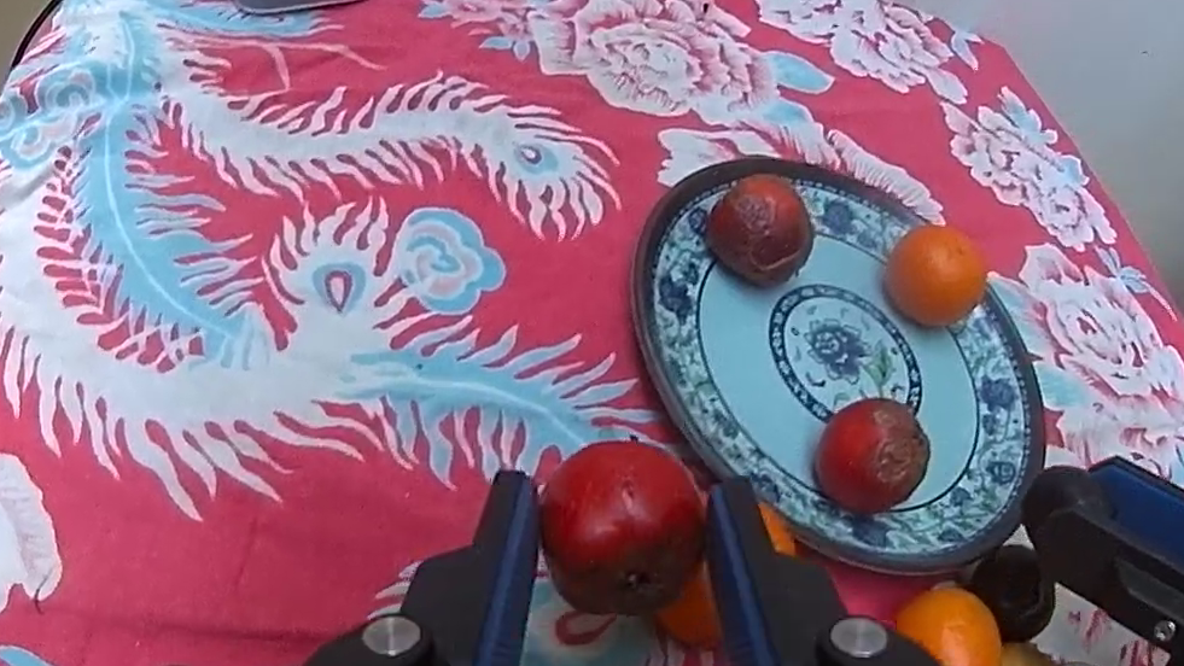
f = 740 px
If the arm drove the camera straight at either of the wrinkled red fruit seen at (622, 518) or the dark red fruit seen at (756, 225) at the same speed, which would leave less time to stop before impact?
The wrinkled red fruit.
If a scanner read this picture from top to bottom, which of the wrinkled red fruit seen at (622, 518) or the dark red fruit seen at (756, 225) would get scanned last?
The wrinkled red fruit.
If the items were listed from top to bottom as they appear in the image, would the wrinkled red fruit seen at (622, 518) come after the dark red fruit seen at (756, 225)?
Yes.
